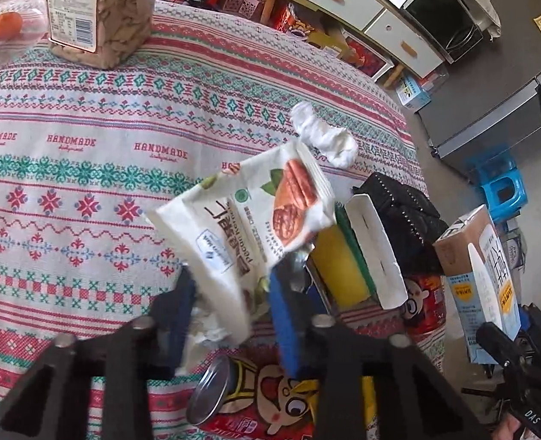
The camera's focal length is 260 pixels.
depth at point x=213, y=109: 21.0 centimeters
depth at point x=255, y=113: 23.3 centimeters
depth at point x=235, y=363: 12.6 centimeters
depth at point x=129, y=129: 16.4 centimeters
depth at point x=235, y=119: 21.9 centimeters
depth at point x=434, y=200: 107.1 centimeters
